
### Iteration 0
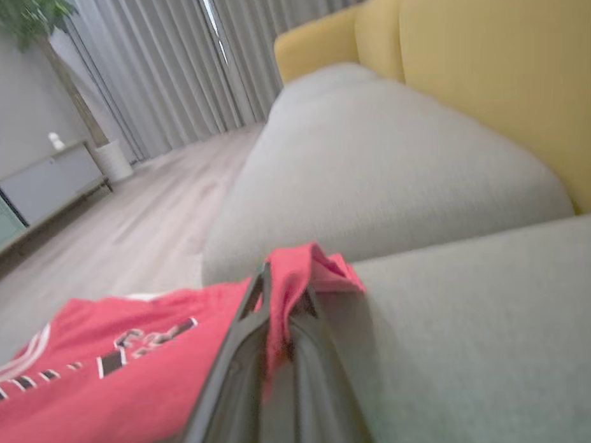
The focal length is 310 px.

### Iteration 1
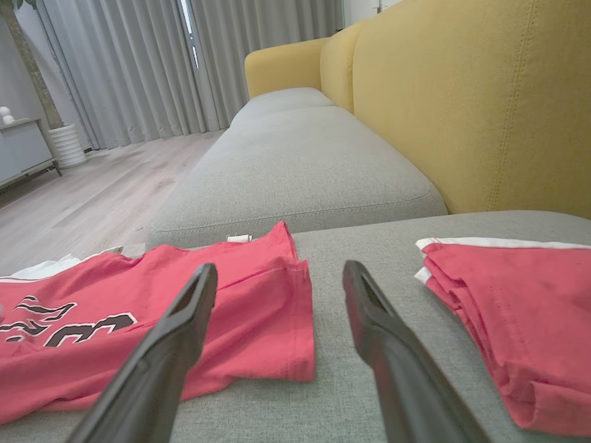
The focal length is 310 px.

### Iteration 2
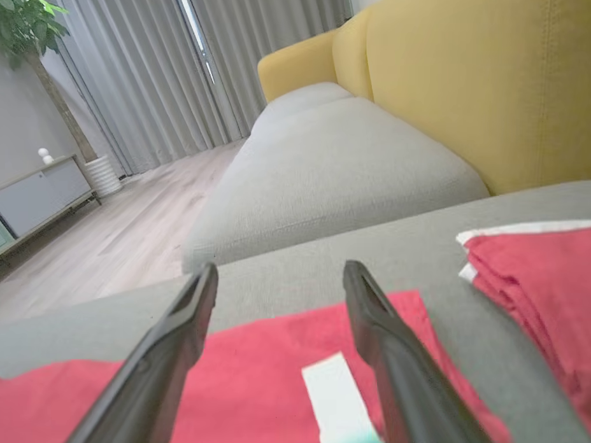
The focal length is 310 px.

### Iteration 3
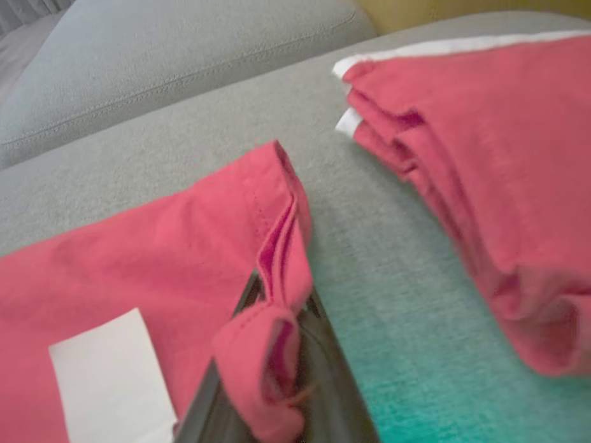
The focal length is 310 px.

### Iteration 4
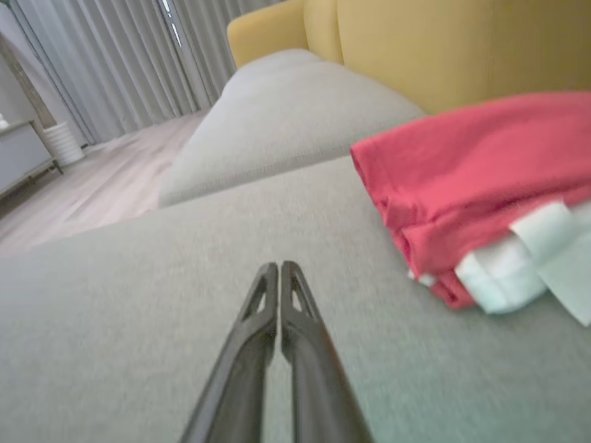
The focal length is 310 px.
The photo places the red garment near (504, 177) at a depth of 0.18 meters.
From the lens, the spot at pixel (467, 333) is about 0.16 meters away.
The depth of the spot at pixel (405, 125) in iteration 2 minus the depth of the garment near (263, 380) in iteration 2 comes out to 0.60 meters.
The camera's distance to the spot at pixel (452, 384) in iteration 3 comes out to 0.09 meters.
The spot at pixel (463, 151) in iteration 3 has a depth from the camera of 0.09 meters.
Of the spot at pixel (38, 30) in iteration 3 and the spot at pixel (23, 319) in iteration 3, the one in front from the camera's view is the spot at pixel (23, 319) in iteration 3.
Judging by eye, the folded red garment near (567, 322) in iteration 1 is 0.17 meters from the camera.
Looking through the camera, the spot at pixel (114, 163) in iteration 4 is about 2.46 meters away.
